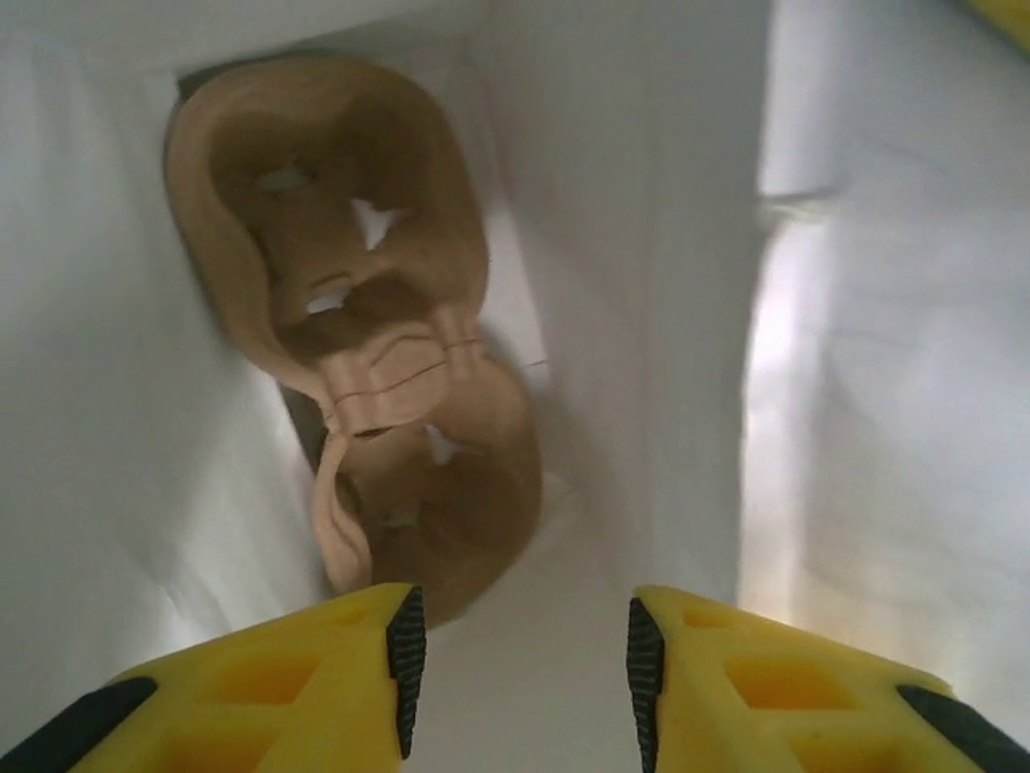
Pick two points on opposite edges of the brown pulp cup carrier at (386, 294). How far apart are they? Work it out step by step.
True span ≈ 7.0 cm
Edge pixels: (241, 348), (487, 257)
Span in the image = √((487 - 241)² + (348 - 257)²) = 262 px
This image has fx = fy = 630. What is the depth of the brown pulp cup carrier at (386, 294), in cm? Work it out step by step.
Depth = focal length × true span / span in the image = 630 × 7.0 / 262 = 16.8 cm
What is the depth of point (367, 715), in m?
0.065
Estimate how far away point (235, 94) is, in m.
0.148
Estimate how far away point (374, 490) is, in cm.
20.1
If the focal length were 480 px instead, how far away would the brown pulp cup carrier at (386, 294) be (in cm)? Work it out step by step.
Depth = focal length × true span / span in the image = 480 × 7.0 / 262 = 12.8 cm
